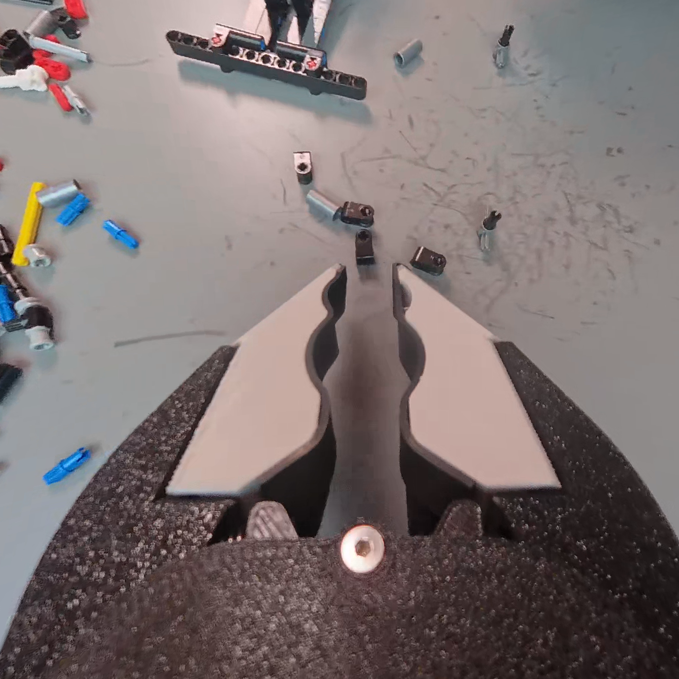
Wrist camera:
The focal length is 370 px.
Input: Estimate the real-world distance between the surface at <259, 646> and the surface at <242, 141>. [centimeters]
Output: 19.7 centimeters.
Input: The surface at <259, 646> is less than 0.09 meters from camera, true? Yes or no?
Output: Yes.
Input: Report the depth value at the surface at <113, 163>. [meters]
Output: 0.184 meters.
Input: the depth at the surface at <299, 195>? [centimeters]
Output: 17.8 centimeters.
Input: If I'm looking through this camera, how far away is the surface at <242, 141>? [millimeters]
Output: 185 millimeters.
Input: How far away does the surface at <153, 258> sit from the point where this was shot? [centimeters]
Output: 17.4 centimeters.
